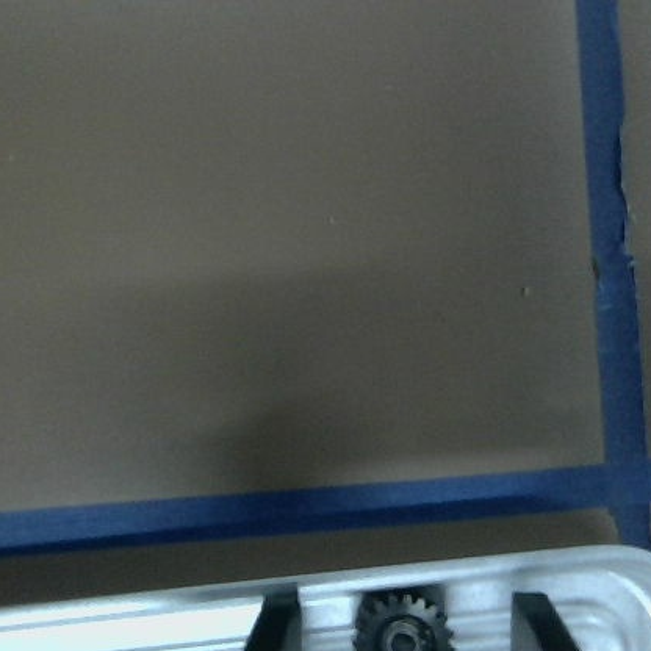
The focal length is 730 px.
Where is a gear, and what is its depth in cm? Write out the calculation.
Location: (401, 633)
Edge pixels: (354, 647), (451, 647)
Size in pixels = 451 − 354 = 97 px
Actual size ≈ 2.0 cm
Depth = focal length × actual size ÷ size in pixels = 730 × 2.0 ÷ 97 = 15.1 cm
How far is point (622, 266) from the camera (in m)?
0.169
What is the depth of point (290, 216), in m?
0.164
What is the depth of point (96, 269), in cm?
16.1
